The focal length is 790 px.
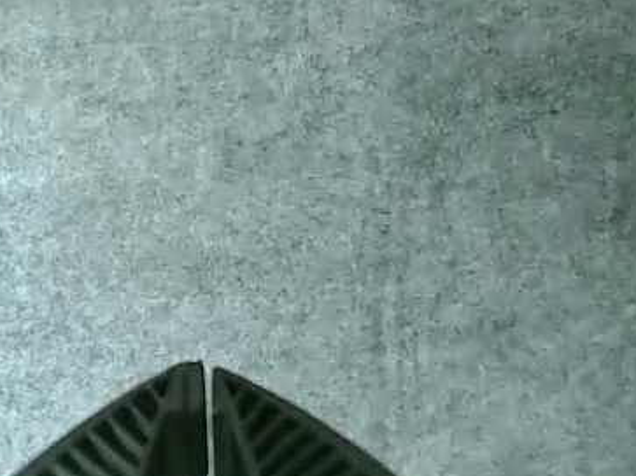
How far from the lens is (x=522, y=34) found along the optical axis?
0.913 feet

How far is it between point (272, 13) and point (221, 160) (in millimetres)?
57

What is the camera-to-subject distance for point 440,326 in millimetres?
279

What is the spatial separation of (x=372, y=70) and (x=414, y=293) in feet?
0.26

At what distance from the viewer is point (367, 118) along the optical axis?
284mm

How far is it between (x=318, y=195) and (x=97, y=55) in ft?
0.34

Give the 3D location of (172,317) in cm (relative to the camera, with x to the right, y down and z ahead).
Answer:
(-5.5, 3.0, 29.3)

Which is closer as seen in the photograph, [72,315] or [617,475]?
[617,475]

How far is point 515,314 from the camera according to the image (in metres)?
0.28

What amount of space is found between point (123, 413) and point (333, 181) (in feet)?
0.59

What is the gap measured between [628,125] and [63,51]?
0.675 feet

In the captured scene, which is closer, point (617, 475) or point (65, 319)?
point (617, 475)

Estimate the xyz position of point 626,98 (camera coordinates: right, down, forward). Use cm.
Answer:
(10.1, -4.6, 27.3)

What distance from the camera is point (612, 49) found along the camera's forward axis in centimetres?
27.4

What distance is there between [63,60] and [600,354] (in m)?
0.22

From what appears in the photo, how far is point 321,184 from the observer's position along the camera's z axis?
285mm

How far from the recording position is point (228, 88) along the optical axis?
0.29m

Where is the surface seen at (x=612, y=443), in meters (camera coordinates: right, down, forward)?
(0.097, 0.068, 0.271)

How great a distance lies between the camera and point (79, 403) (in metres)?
0.30

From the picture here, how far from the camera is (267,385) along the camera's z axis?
0.29 metres
